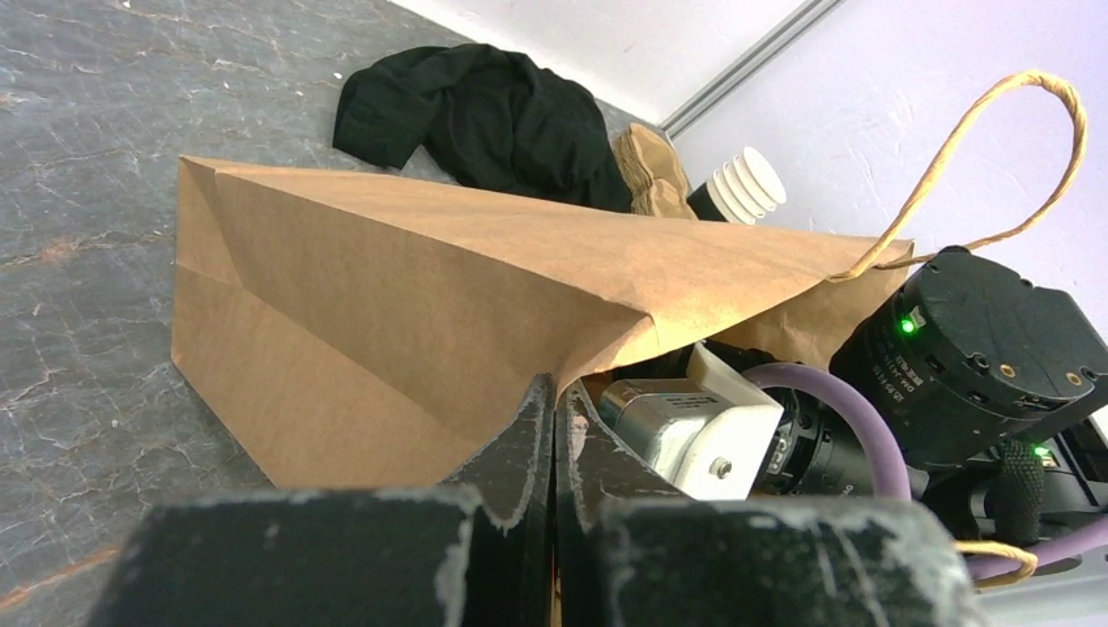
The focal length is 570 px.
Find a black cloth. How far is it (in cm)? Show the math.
Location: (506, 120)
Endpoints: (341, 92), (607, 137)
Apparent size = sqrt((607 - 341)^2 + (137 - 92)^2) = 270 px
True size: about 28.3 cm
Distance = focal length * true size / apparent size = 570 * 28.3 / 270 = 59.7 cm
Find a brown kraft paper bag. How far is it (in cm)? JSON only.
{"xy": [382, 297], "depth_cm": 18.8}
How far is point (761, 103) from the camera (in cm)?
94.9
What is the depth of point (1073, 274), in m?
0.67
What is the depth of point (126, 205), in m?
0.35
